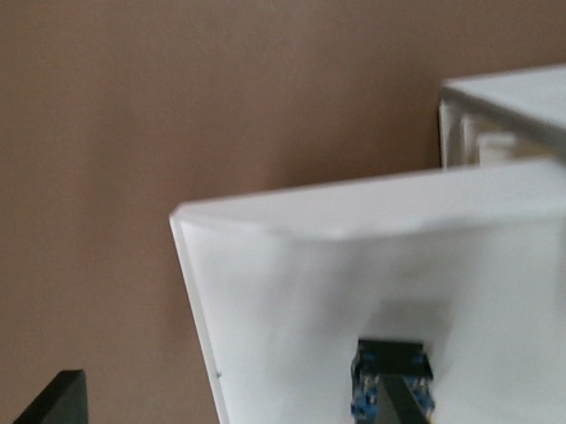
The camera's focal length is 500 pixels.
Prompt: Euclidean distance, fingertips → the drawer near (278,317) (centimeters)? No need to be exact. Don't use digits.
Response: eight centimetres

